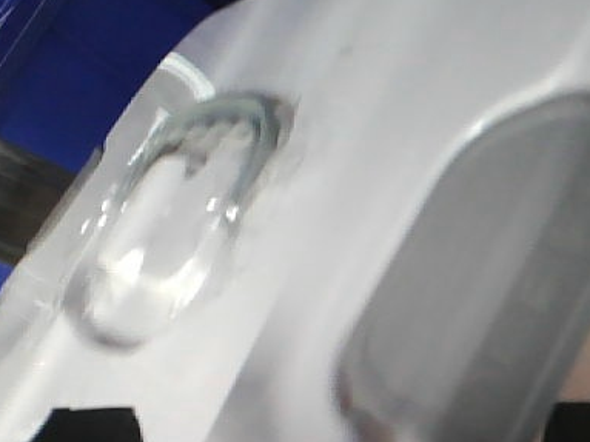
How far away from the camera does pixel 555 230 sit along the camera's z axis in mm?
105

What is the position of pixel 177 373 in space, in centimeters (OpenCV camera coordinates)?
(-2.5, 3.3, 16.6)

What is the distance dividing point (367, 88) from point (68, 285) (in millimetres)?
128

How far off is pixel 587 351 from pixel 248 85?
0.435 ft

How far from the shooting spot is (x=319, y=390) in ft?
0.40

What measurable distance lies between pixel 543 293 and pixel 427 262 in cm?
1.9

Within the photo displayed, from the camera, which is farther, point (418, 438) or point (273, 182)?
point (273, 182)

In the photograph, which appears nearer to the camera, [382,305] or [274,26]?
[382,305]

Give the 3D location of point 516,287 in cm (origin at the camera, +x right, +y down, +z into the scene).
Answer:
(3.1, 0.9, 10.7)

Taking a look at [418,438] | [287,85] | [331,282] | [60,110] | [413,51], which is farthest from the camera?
[60,110]

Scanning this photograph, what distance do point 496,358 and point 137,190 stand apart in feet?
0.49

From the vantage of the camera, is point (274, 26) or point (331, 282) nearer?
point (331, 282)

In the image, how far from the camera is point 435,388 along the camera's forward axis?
107 millimetres

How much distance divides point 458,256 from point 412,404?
2.3 cm

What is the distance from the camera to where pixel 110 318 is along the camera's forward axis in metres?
0.20

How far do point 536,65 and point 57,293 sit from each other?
0.18 meters

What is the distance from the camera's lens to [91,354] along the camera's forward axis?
206 mm

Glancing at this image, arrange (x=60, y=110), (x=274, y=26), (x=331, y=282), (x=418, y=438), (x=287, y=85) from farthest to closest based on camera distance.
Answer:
(x=60, y=110), (x=274, y=26), (x=287, y=85), (x=331, y=282), (x=418, y=438)

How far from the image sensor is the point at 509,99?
0.410ft

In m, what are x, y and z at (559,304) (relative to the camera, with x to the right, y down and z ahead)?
(0.036, 0.011, 0.104)

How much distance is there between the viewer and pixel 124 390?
7.19 inches

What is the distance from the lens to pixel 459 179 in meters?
0.12

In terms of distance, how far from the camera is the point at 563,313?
103 mm
